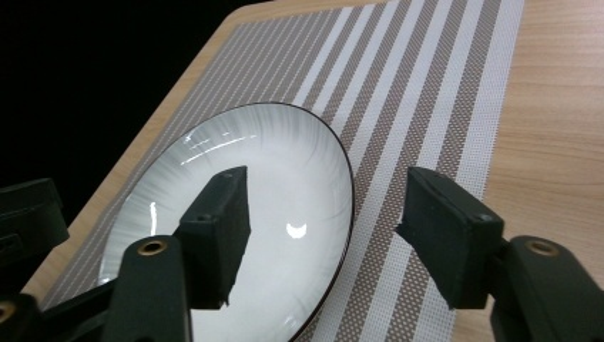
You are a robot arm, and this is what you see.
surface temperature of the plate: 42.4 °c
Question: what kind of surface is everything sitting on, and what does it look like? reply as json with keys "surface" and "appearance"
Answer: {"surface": "table", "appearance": "light wood grain"}

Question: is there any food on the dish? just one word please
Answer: no

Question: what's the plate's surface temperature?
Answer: 42.4 °c

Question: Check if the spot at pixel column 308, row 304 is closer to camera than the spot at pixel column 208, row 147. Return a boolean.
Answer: true

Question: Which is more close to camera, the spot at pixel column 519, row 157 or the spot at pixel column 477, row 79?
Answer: spot at pixel column 519, row 157

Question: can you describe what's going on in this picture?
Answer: a white plate with a thin dark rim sits on a striped grey and white woven placemat, on a light wooden table. the black fingers of a gripper reach in from the bottom of the view, and the area past the table's edge at the upper left is dark.

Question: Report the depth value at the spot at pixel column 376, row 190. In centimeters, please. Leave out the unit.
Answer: 18.5

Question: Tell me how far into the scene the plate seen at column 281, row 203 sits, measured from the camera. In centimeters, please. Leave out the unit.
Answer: 20.9

